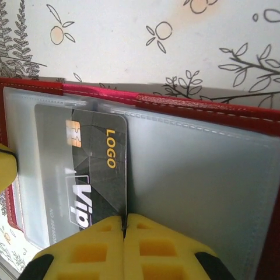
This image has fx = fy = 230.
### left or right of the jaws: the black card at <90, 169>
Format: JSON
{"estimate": "left"}

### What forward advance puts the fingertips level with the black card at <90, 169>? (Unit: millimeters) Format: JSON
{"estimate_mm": 13}

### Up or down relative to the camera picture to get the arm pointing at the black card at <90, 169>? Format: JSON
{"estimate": "up"}

